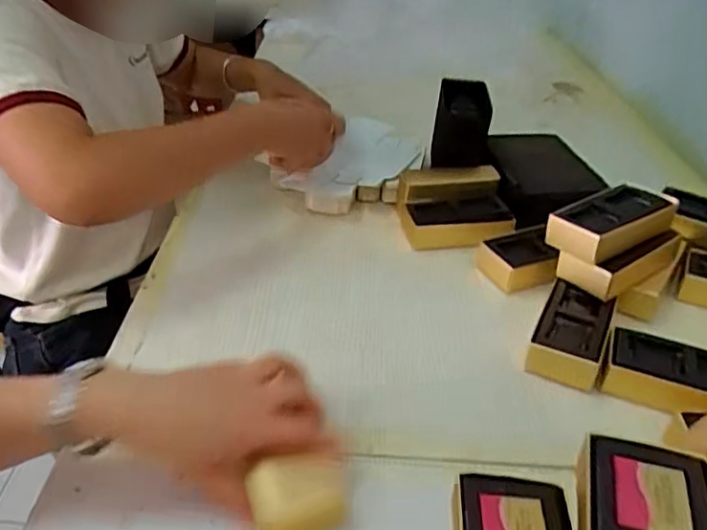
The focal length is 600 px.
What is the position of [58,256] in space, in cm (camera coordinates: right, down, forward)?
(-42.8, -1.2, 84.4)

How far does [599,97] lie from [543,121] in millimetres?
116

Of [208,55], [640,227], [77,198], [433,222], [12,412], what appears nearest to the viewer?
[12,412]

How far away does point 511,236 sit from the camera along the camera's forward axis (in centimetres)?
65.7

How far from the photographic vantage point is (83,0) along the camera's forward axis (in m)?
0.778

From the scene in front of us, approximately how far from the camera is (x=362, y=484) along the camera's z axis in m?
0.423

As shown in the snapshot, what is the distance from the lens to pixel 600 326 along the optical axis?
20.88 inches

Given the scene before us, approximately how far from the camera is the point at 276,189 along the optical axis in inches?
29.91

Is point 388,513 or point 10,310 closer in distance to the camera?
point 388,513

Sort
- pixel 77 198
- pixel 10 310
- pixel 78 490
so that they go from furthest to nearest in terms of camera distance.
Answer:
1. pixel 10 310
2. pixel 77 198
3. pixel 78 490

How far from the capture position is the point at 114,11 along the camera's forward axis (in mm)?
774

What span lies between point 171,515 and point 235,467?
6.1 centimetres

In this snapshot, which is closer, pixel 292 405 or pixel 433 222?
pixel 292 405

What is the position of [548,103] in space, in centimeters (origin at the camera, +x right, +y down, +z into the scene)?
(35.5, -29.4, 111.6)

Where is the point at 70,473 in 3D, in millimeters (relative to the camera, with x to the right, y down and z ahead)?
(-197, 145, 405)

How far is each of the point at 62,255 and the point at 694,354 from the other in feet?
2.555

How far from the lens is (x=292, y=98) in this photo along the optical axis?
0.837 m

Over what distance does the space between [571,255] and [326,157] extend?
316mm

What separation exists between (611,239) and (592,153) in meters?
0.750

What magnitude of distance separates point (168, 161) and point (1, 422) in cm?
26.2

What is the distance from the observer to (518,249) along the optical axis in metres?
0.640

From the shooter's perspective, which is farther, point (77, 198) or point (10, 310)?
point (10, 310)

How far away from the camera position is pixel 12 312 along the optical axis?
793 mm
